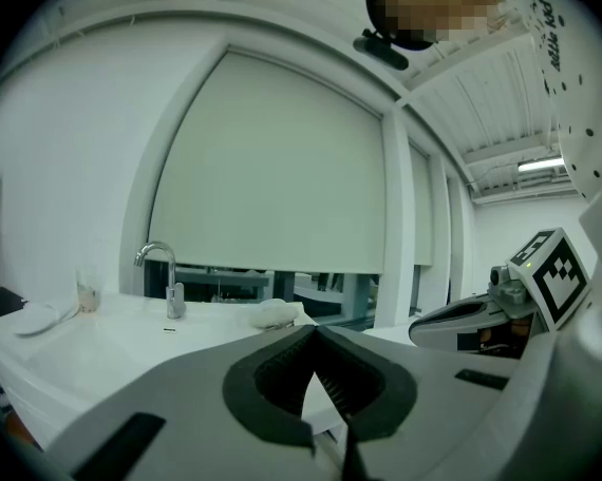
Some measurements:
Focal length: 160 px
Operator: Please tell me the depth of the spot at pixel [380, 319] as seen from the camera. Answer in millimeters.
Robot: 1135 millimeters.
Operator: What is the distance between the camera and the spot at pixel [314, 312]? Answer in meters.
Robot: 1.524 meters.
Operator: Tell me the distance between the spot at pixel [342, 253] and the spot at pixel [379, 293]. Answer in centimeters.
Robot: 53.8 centimeters.
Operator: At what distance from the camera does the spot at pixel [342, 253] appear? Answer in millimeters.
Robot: 1039 millimeters.
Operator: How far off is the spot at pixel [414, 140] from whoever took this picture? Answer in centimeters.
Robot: 157.6 centimeters.
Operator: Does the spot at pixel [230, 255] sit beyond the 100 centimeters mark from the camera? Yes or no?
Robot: No.
